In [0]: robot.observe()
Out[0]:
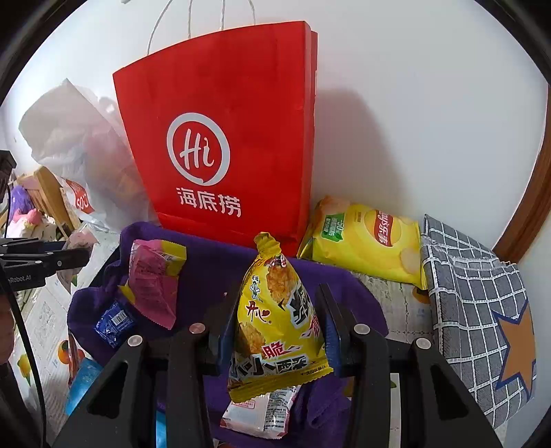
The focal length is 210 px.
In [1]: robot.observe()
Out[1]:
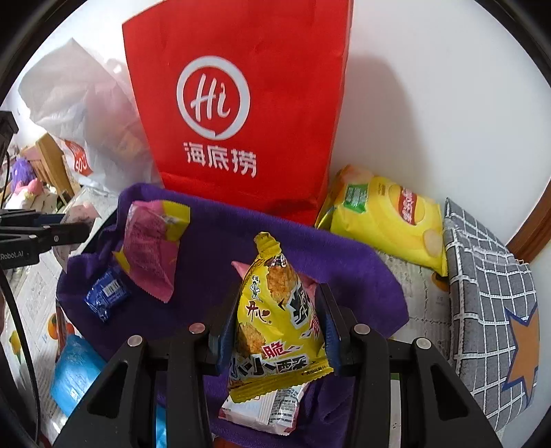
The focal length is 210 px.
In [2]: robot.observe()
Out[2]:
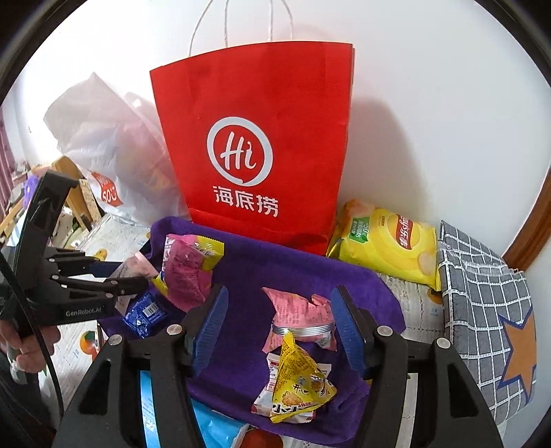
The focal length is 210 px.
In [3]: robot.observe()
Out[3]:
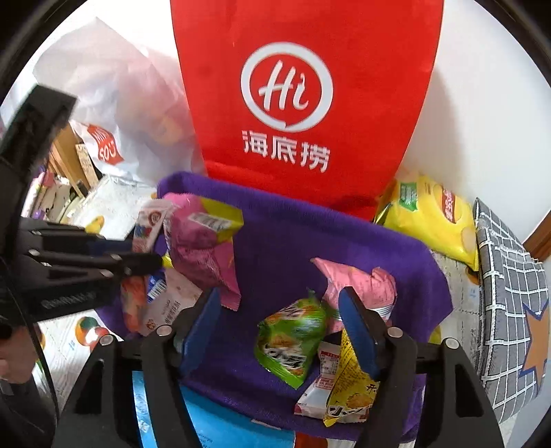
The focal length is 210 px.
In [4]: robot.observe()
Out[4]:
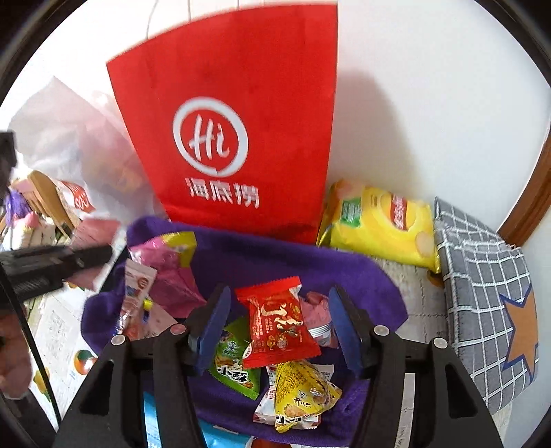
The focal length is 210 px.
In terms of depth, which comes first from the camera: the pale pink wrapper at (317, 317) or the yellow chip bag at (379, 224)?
pale pink wrapper
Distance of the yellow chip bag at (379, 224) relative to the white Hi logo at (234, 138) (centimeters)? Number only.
19.8
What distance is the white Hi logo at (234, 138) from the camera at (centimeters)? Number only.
16.9
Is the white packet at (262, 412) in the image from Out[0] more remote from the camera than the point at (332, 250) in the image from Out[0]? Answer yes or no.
no
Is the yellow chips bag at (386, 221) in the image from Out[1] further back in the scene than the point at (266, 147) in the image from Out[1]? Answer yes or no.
yes
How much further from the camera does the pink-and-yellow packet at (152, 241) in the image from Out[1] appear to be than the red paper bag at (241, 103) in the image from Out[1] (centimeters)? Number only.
2.9
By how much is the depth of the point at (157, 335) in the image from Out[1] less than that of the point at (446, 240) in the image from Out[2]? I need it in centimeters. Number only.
11.1
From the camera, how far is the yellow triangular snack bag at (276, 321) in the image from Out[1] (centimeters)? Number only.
8.0
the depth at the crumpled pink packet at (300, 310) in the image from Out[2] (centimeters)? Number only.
19.3
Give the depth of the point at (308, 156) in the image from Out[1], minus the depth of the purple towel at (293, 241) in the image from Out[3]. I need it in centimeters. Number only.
-6.7
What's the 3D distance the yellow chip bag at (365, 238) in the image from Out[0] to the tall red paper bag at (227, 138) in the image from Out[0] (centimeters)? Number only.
20.0
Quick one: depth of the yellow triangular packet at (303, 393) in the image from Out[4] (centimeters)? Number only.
11.4
